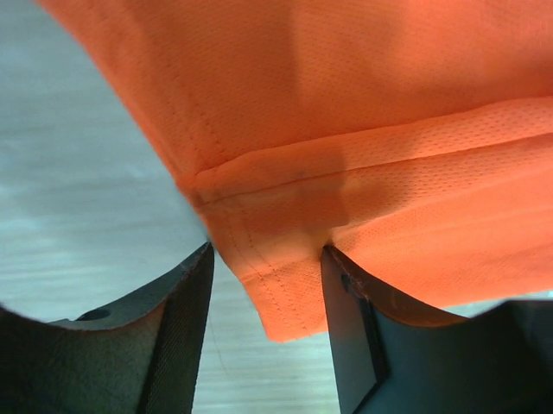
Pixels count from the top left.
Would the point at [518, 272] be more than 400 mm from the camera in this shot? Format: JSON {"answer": false}
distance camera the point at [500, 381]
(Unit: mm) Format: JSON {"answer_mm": 40}
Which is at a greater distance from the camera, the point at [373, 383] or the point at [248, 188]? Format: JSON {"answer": "point at [248, 188]"}
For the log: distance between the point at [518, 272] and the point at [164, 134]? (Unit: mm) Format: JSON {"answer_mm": 169}
